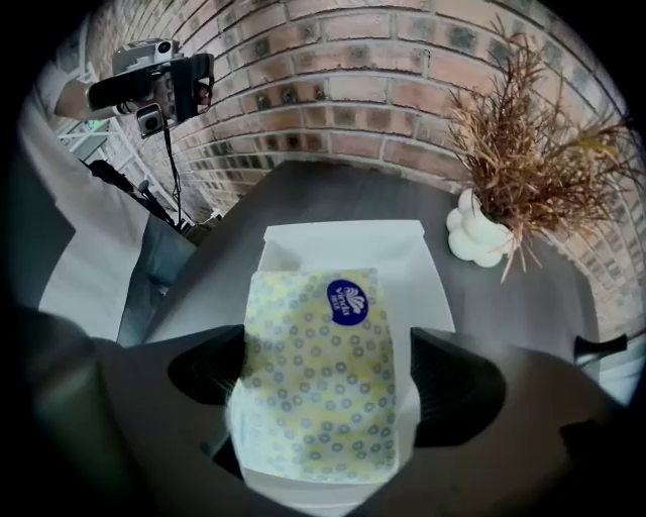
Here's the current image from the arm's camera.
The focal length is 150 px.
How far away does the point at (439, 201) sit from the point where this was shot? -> 252 millimetres
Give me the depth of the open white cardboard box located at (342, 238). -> 157 millimetres
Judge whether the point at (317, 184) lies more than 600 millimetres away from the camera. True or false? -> False
